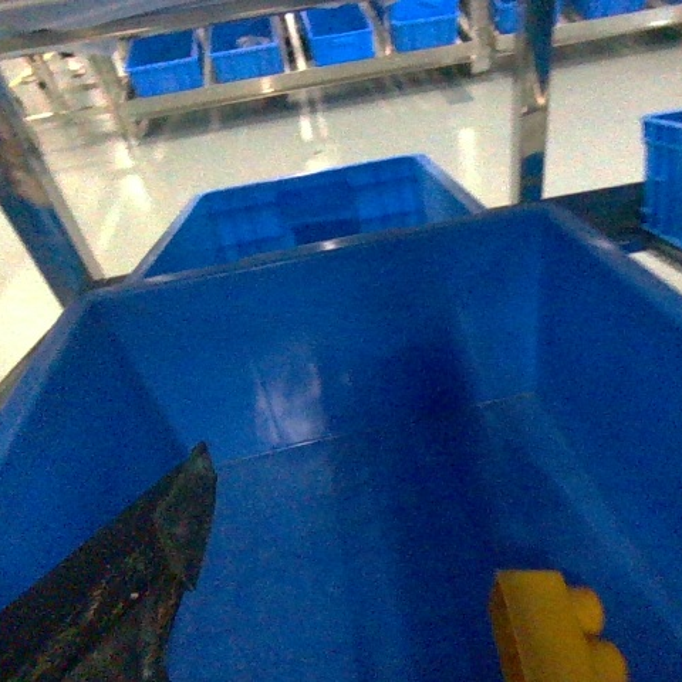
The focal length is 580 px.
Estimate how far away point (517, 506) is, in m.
0.41
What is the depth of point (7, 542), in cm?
25.0
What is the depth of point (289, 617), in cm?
36.5
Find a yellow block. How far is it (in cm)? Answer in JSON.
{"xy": [551, 632], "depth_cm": 27.2}
